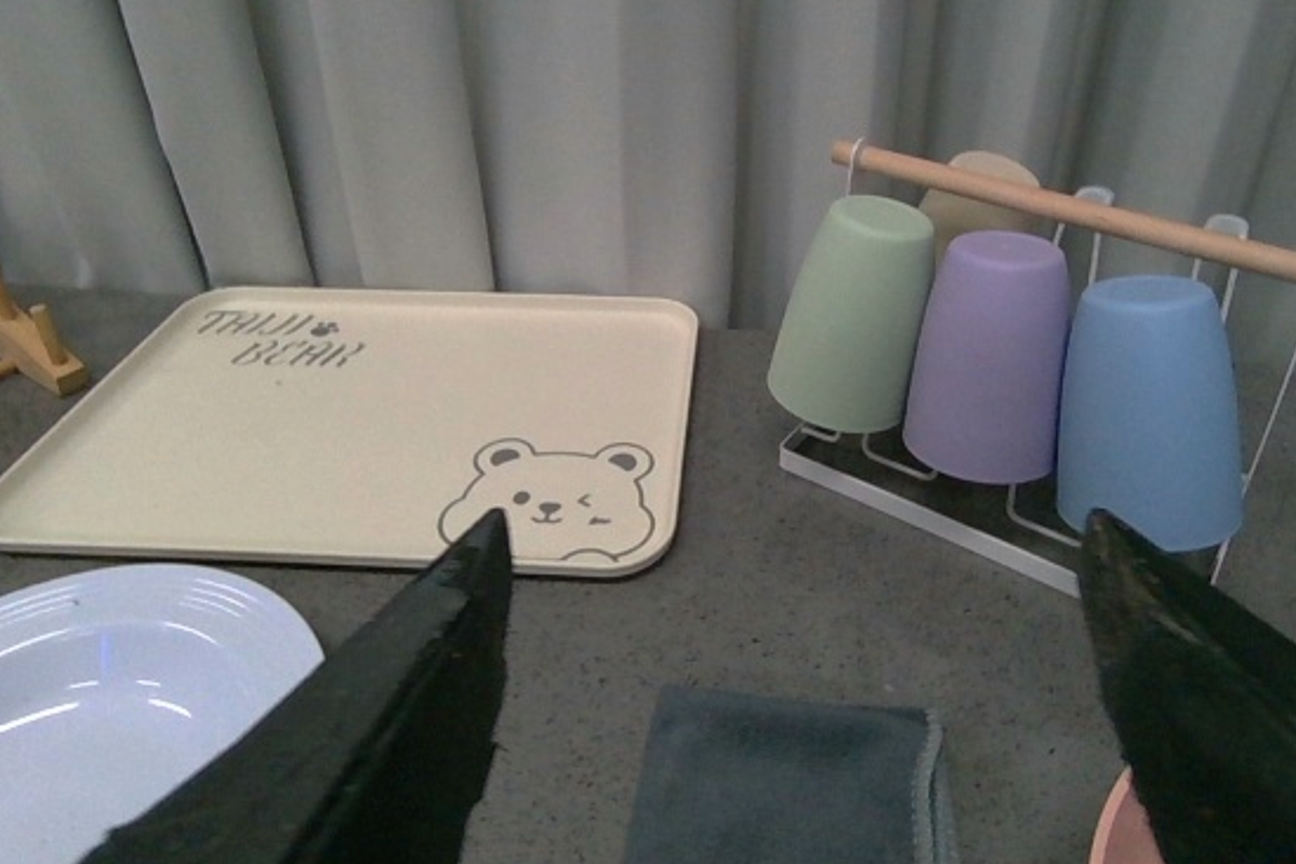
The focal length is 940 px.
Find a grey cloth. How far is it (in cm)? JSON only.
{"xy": [781, 787], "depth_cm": 36.5}
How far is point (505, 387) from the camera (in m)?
0.616
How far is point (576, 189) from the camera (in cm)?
65.7
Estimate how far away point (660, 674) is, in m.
0.423
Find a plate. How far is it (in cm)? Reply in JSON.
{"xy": [100, 686], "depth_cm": 41.0}
